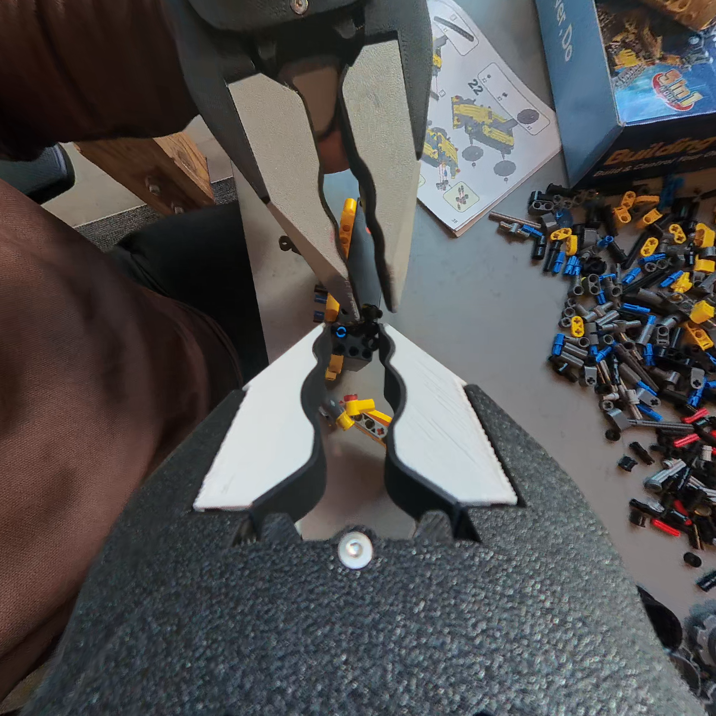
Could you tell me how far apart pixel (388, 231) and the grey table at pixel (484, 310) really are?
A. 13.7 centimetres
B. 6.9 centimetres
Answer: A
I need to know which is nearer the camera, the grey table at pixel (484, 310) or the small black block at pixel (354, 346).
A. the grey table
B. the small black block
Answer: B
Pixel (210, 161) further away than pixel (388, 231)?
A. No
B. Yes
Answer: B
From the camera, how far is pixel (618, 272)?
A. 43.5 centimetres
B. 168.7 centimetres
C. 85.6 centimetres
D. 22.1 centimetres
Answer: D
